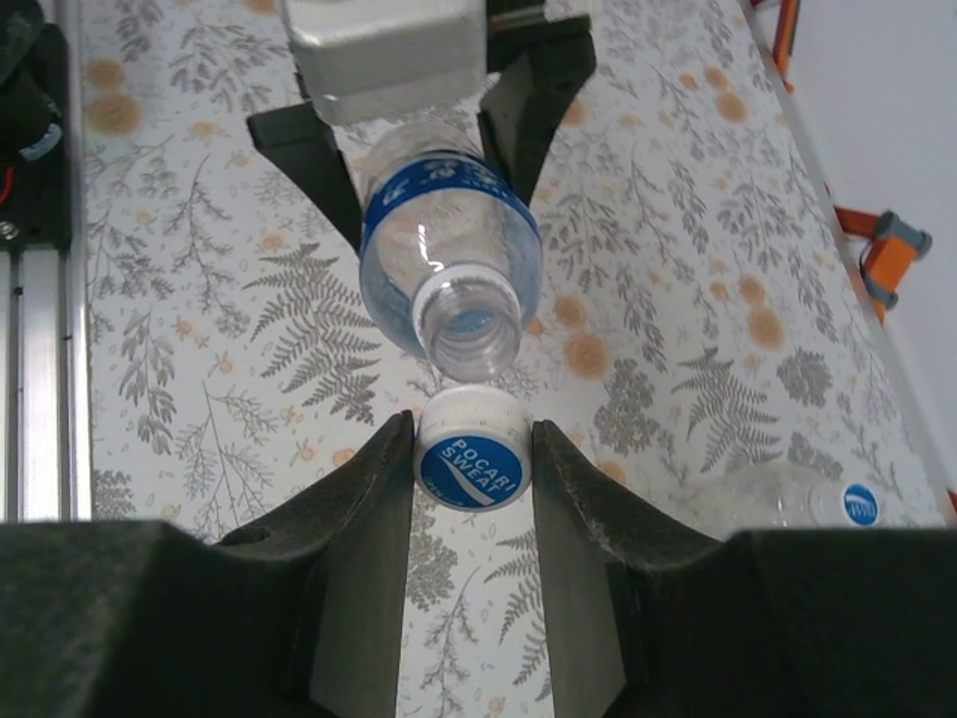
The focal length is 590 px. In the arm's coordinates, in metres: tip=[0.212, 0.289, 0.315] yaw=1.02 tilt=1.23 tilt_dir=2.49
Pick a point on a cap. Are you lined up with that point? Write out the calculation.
Cap: at (471, 467)
Where the gripper would land if lowered vertically: (474, 432)
Offset right in the picture ≈ -0.003 m
Offset up in the picture ≈ -0.011 m
Picture right, in the arm's axes = (cos(yaw), sin(yaw)) = (cos(1.02), sin(1.02)) = (0.523, 0.852)
Picture up, in the arm's axes = (-sin(yaw), cos(yaw)) = (-0.852, 0.523)
Move = offset right × picture right + offset up × picture up = -0.003 × (0.523, 0.852) + (-0.011) × (-0.852, 0.523) = (0.008, -0.008) m
Goal = tip + move = (0.212, 0.289) + (0.008, -0.008) = (0.220, 0.281) m
Distance to move = √(0.008² + (-0.008)²) = 0.011 m
Lined up (within 0.02 m)? 0.011 < 0.02, so yes
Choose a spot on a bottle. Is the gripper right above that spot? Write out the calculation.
Bottle: at (449, 247)
Where the gripper would land if lowered vertically: (474, 432)
Offset right in the picture ≈ -0.006 m
Offset up in the picture ≈ 0.056 m
Picture right, in the arm's axes = (cos(yaw), sin(yaw)) = (cos(1.02), sin(1.02)) = (0.523, 0.852)
Picture up, in the arm's axes = (-sin(yaw), cos(yaw)) = (-0.852, 0.523)
Move = offset right × picture right + offset up × picture up = -0.006 × (0.523, 0.852) + 0.056 × (-0.852, 0.523) = (-0.051, 0.024) m
Goal = tip + move = (0.212, 0.289) + (-0.051, 0.024) = (0.161, 0.313) m
Distance to move = √((-0.051)² + 0.024²) = 0.056 m
Lined up (within 0.02 m)? 0.056 ≥ 0.02, so no
